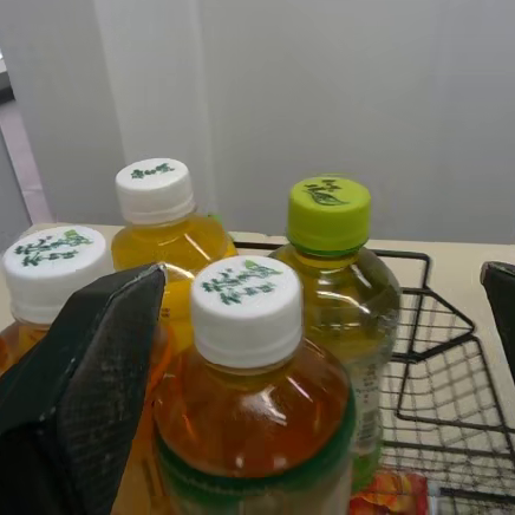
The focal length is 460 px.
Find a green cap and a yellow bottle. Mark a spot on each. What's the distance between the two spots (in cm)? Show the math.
Green cap: at (328, 207), depth ≈ 16.3 cm
Yellow bottle: at (167, 232), depth ≈ 18.8 cm
Difference in the image plane ≈ 6.4 cm
Depth difference = 18.8 − 16.3 = 2.5 cm
Total distance = √(difference in the image plane² + depth difference²) = √(6.4² + 2.5²) = 6.9 cm
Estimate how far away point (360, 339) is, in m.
0.176
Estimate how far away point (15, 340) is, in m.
0.141
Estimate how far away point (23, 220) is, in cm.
82.9
